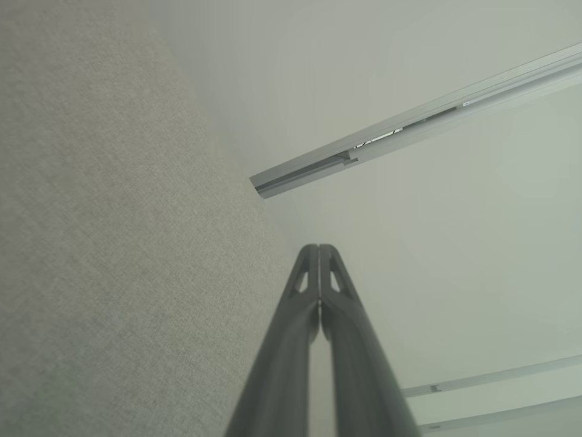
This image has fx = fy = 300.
distance camera to the surface at (484, 348): 99.8 centimeters
range the surface at (534, 411) to the surface at (68, 257): 172.6 centimeters
lens-to-surface at (410, 270) distance: 86.8 centimeters
more remote of the surface at (68, 257) and the surface at (475, 368): The surface at (475, 368)
